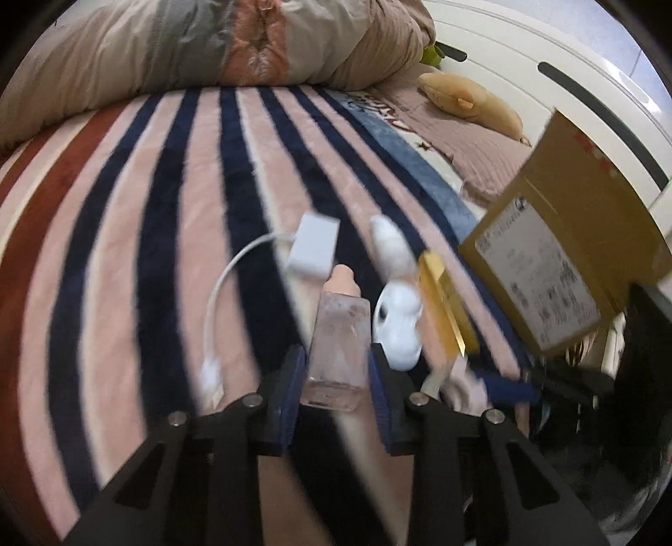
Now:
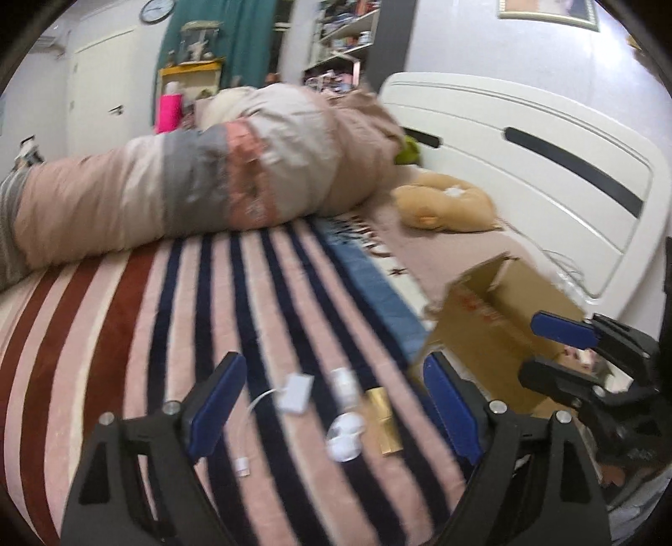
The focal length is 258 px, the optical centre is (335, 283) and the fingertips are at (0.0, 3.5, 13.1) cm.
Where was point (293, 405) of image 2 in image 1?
[308, 261]
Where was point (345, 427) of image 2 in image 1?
[397, 305]
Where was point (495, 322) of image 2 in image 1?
[614, 172]
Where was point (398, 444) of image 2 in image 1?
[472, 340]
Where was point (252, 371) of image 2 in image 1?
[237, 212]
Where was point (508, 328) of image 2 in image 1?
[627, 185]
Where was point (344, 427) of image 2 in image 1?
[395, 305]
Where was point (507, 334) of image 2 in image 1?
[626, 193]
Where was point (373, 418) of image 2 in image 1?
[432, 296]
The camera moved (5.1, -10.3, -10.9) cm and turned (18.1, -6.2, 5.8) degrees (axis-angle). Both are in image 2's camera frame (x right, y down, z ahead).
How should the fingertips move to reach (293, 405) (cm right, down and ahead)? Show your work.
Same point in image 1: (308, 261)
Lens distortion: too large to triangulate
Estimated depth ≈ 27.0 cm
Right of the camera ≈ -4.8 cm
Down from the camera ≈ 13.9 cm
Offset = (right, down, depth) - fingertips = (-4.8, 13.9, 27.0) - (0.0, 3.5, 13.1) = (-4.8, 10.4, 13.9) cm
If I closed now, would that point be between the fingertips? no
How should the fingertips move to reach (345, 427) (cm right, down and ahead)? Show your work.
Same point in image 1: (397, 305)
Lens distortion: noticeable, but triangulation still works here
With the camera's turn undone = (397, 305) rotated by (-18.1, 6.2, -5.8) degrees = (441, 386)
Disparity in x = 441 - 345 = 96 px
Pixels from centre = 441 - 335 = 106 px
Depth = (focal length × move right - pixels from centre × move ahead) / disparity = (258 × 5.1 - 106 × (-10.9)) / 96 = (1315.8 - (-1155.4)) / 96 = 2471.2 / 96 = 25.7 cm
Right of the camera ≈ 1.1 cm
Down from the camera ≈ 16.1 cm
Offset = (right, down, depth) - fingertips = (1.1, 16.1, 25.7) - (0.0, 3.5, 13.1) = (1.1, 12.6, 12.6) cm
If I closed now, would that point be between the fingertips? no
